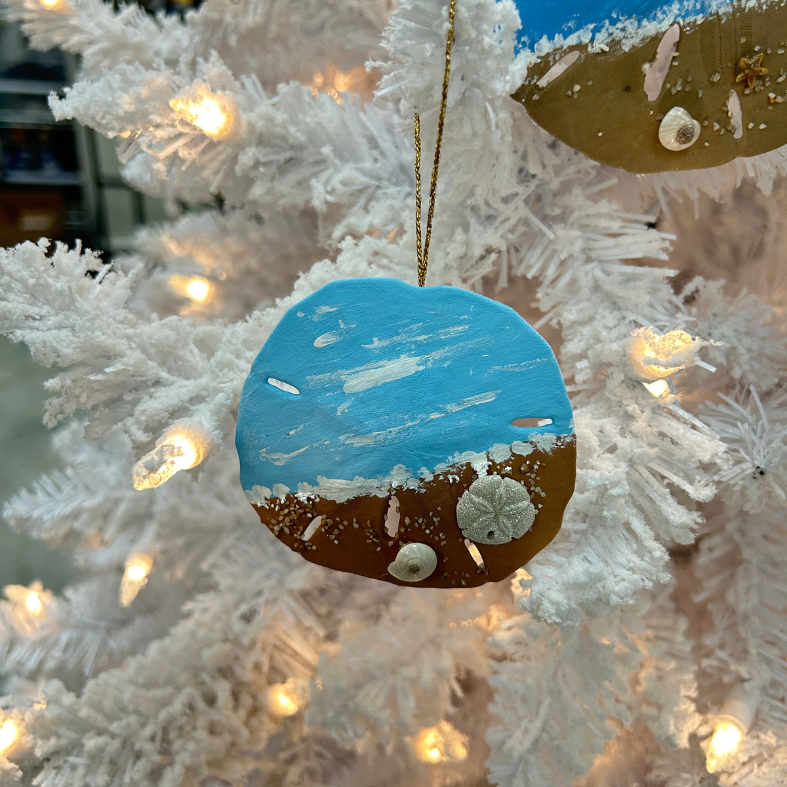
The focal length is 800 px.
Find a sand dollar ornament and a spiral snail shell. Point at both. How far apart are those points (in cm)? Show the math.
Sand dollar ornament: pixel (406, 434), depth: about 18.2 cm
Spiral snail shell: pixel (413, 563), depth: about 18.6 cm
Gap in the image plane: about 3.0 cm
Depth gap = 18.6 - 18.2 = 0.4 cm
Total distance = sqrt(gap in the image plane^2 + depth gap^2) = sqrt(3.0^2 + 0.4^2) = 3.0 cm
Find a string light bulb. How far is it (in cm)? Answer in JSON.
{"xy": [730, 727], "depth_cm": 24.9}
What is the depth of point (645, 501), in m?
0.211
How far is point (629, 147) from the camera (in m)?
0.199
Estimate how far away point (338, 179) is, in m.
0.256
